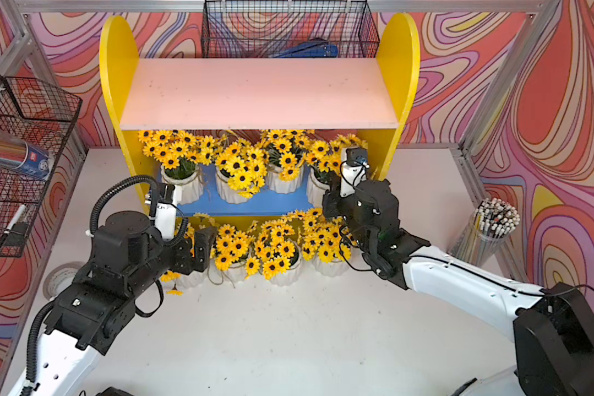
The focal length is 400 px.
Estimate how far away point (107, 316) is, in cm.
48.3
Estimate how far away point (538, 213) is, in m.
0.963
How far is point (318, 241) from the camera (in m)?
0.858
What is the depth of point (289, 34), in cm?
99.7
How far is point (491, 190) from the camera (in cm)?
116.5
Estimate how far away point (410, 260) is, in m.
0.608
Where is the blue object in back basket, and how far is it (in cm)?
(317, 48), 90.3 cm
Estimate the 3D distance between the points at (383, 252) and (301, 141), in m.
0.314
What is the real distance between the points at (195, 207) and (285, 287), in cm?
27.9
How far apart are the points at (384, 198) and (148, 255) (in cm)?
36.8
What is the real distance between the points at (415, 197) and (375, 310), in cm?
36.6
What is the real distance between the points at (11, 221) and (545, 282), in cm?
115.6
